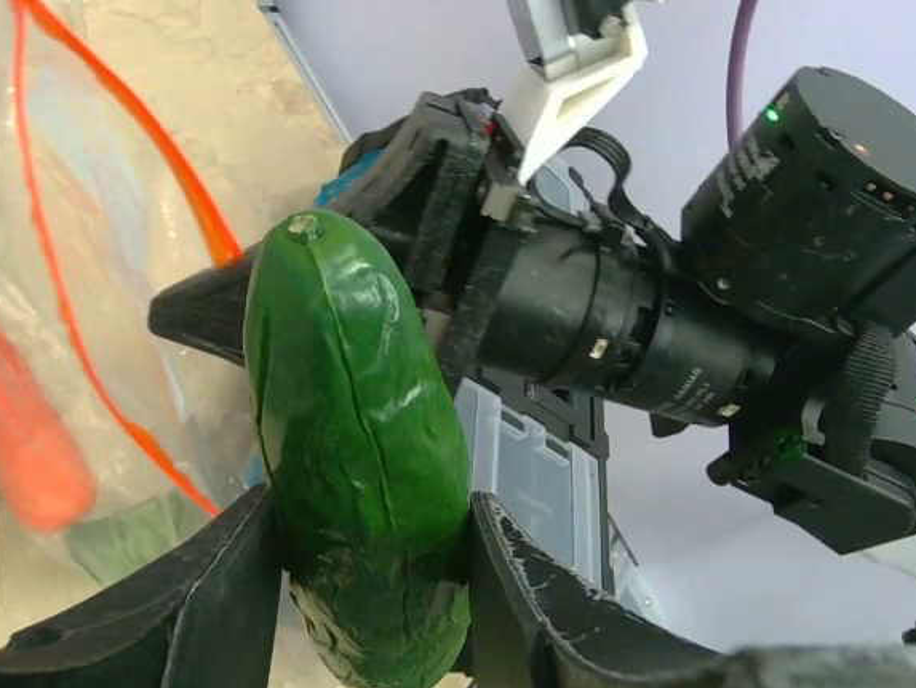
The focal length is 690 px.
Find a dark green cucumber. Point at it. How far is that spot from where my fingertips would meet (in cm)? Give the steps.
Where the fingertips would meet: pixel (377, 501), depth ≈ 14.8 cm
Dark green cucumber: pixel (358, 420), depth ≈ 10.8 cm
Forward = object depth − fingertip depth = 10.8 − 14.8 = -4.0 cm
Right of the fingertips ≈ -0.1 cm
Down from the fingertips ≈ -1.9 cm
Total distance = √(forward² + right² + down²) = √((-4.0)² + (-0.1)² + (-1.9)²) = 4.4 cm
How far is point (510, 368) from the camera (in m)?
0.233
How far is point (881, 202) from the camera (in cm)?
17.2
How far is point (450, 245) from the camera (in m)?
0.205
